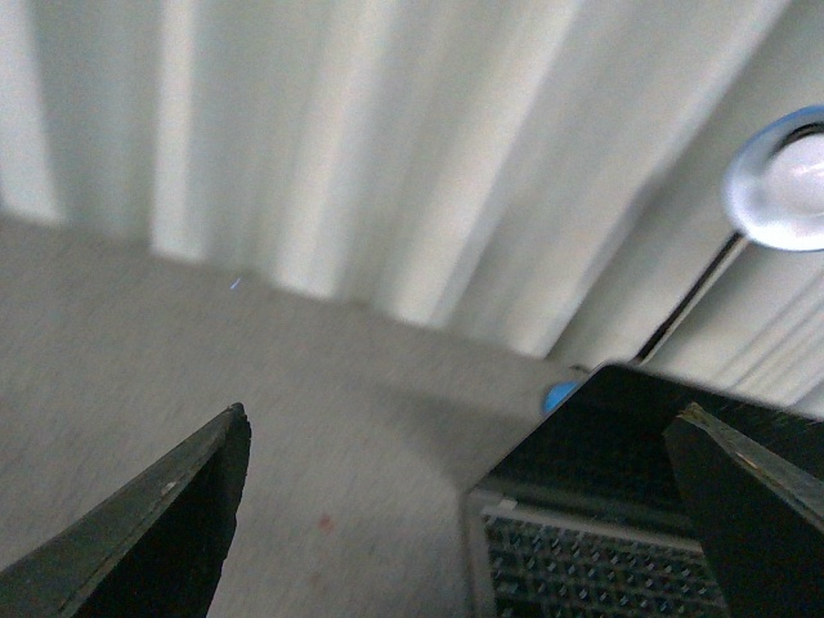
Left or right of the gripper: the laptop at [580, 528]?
right
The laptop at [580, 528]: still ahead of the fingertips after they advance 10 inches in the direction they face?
no
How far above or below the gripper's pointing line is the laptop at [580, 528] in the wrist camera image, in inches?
12.5 inches down
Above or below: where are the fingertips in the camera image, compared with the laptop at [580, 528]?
above
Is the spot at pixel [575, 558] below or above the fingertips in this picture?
below
